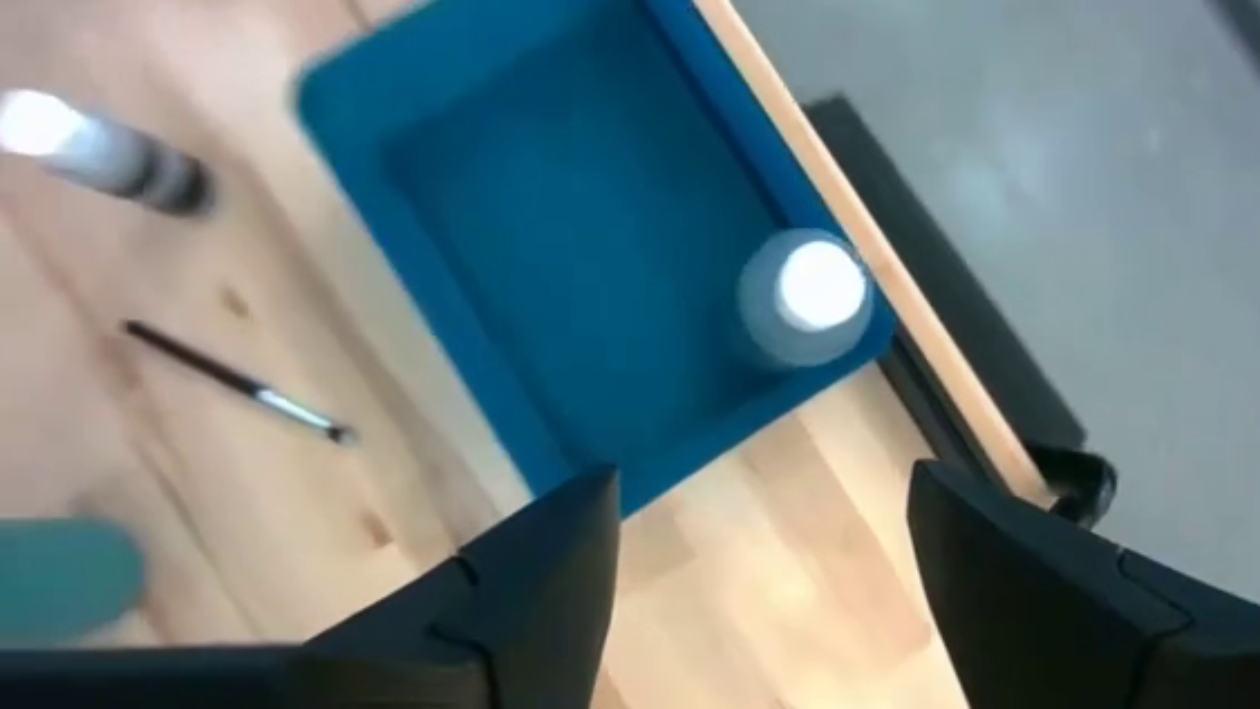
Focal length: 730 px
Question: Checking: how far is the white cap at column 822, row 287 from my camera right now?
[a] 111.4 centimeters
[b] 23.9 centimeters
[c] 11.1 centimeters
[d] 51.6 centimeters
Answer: [b]

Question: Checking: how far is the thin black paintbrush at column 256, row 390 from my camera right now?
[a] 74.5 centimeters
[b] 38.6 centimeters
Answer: [b]

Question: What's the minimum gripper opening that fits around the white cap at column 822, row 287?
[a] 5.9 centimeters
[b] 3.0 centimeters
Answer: [b]

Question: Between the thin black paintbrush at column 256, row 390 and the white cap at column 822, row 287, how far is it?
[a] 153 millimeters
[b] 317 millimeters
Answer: [b]

